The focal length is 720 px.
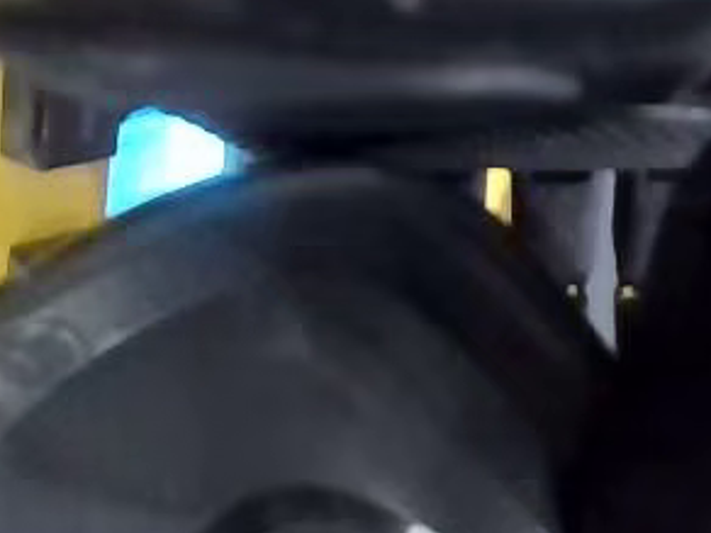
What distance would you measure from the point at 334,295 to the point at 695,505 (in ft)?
0.146

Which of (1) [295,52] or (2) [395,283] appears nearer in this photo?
(1) [295,52]

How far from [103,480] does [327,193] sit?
0.141 ft

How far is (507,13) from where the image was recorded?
0.049 metres

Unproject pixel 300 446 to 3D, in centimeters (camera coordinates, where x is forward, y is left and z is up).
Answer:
(8.8, 0.6, -2.2)

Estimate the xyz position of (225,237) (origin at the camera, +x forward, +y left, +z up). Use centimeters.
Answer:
(8.2, 1.3, 0.3)

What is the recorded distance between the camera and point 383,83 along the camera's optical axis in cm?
5.6

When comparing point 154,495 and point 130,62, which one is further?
point 154,495

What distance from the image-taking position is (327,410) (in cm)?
8.6

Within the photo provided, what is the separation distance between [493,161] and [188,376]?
42mm

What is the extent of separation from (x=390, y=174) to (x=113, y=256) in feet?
0.102

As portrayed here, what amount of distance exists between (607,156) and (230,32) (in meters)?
0.036

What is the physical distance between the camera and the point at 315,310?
0.084 metres

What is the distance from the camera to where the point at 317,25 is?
52 millimetres

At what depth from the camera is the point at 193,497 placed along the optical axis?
9.1cm

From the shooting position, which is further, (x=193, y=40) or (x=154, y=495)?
(x=154, y=495)

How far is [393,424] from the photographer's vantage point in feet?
0.278

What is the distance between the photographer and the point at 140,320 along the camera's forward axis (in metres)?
0.085

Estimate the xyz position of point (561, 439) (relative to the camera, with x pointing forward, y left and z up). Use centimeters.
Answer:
(7.8, -2.3, -2.0)

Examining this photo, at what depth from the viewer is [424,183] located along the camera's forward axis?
3.02 inches

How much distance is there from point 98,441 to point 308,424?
23mm
